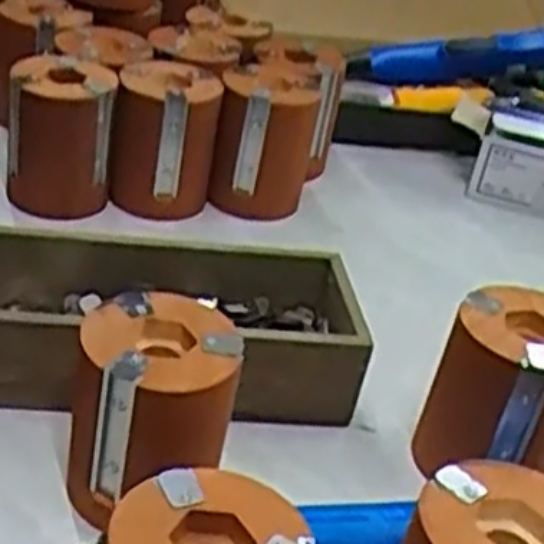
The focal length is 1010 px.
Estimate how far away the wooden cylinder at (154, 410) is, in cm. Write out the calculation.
Edges: (108, 300), (106, 528)
Real size ≈ 11.3 cm
Size in the image = sqrt((108 - 106)^2 + (528 - 300)^2) = 228 px
Distance from the camera = focal length * real size / size in the image = 1010 * 11.3 / 228 = 50.1 cm
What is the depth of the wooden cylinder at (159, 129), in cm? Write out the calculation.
Edges: (172, 61), (150, 219)
Real size ≈ 12.1 cm
Size in the image = sqrt((172 - 150)^2 + (219 - 61)^2) = 160 px
Distance from the camera = focal length * real size / size in the image = 1010 * 12.1 / 160 = 76.4 cm
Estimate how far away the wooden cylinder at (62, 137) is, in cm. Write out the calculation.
Edges: (65, 56), (49, 219)
Real size ≈ 12.1 cm
Size in the image = sqrt((65 - 49)^2 + (219 - 56)^2) = 164 px
Distance from the camera = focal length * real size / size in the image = 1010 * 12.1 / 164 = 74.5 cm
